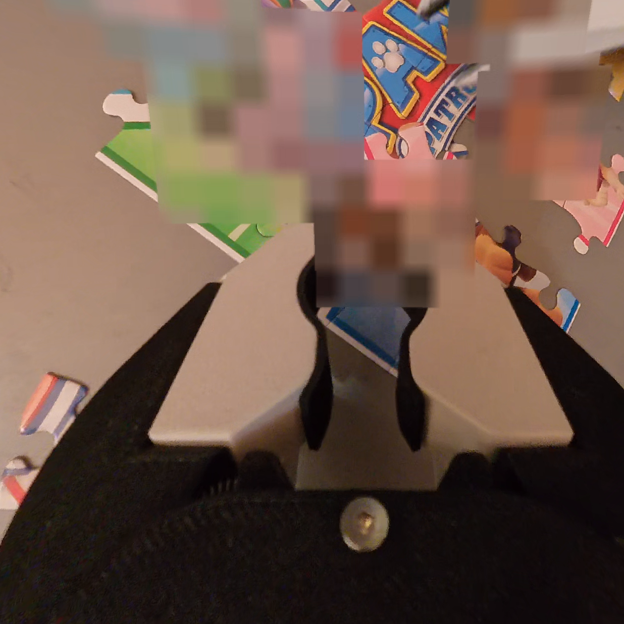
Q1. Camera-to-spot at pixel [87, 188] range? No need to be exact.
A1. About 14 cm.

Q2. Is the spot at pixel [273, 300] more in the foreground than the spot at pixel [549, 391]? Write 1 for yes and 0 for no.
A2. 0

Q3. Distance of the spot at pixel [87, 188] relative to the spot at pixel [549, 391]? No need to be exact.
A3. About 15 cm apart.

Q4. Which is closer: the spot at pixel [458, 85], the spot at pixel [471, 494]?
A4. Should be the spot at pixel [471, 494].

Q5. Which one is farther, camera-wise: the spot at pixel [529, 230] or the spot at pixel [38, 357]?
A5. The spot at pixel [529, 230], it's more distant.

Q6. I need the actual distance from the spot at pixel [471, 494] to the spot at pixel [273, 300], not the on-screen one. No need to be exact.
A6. It's about 5 cm.

